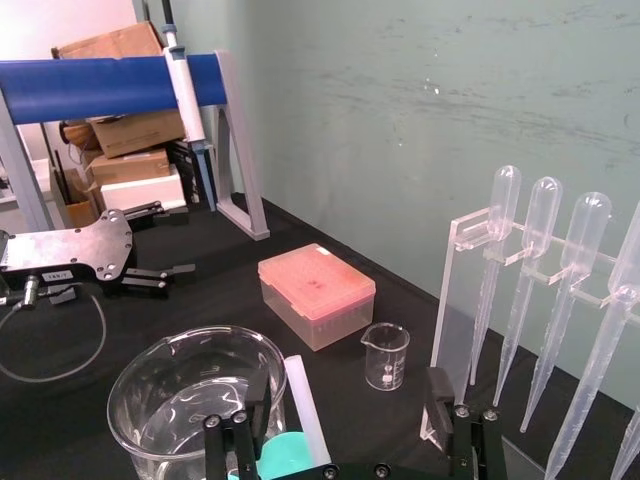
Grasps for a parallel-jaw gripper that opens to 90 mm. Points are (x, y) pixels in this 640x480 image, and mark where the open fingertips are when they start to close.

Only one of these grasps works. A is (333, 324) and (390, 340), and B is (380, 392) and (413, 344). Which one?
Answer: B

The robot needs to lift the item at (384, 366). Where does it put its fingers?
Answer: [[350, 356], [418, 365]]

